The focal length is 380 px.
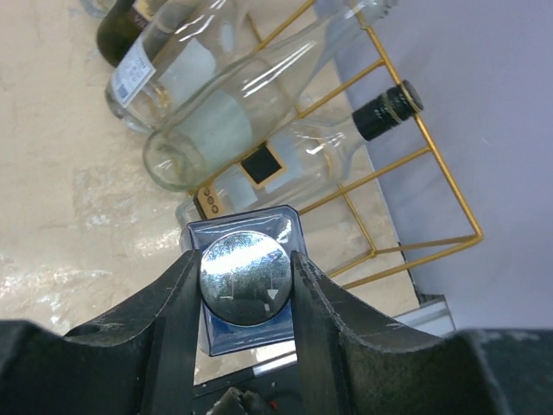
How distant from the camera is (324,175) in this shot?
33.2cm

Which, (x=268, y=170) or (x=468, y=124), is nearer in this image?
(x=268, y=170)

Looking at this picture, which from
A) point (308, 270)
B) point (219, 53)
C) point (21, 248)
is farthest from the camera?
point (21, 248)

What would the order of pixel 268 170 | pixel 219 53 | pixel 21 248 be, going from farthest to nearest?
pixel 21 248
pixel 219 53
pixel 268 170

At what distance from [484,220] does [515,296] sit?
0.081 m

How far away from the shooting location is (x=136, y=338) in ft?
0.216

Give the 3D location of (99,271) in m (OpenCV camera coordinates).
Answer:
(-0.217, 0.079, 0.443)

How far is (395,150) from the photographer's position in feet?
1.686

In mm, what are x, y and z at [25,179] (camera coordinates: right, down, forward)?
(-316, -35, 447)

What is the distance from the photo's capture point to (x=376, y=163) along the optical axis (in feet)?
1.829

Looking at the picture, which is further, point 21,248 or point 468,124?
point 21,248

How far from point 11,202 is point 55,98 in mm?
147

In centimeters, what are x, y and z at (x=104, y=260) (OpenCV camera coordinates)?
(-21.3, 6.5, 44.6)

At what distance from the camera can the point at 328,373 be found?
0.261 feet

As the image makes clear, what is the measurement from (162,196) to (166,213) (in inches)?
0.92

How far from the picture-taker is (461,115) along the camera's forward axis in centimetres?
39.6

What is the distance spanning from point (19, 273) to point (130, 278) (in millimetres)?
132

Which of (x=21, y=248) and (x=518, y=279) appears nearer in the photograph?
(x=518, y=279)

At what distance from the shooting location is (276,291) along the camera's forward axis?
5.10 inches

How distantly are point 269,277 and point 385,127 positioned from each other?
0.726 ft

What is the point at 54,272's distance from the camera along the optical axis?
43.4cm

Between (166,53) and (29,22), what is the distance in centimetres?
26.7

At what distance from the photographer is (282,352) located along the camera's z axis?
0.465 m
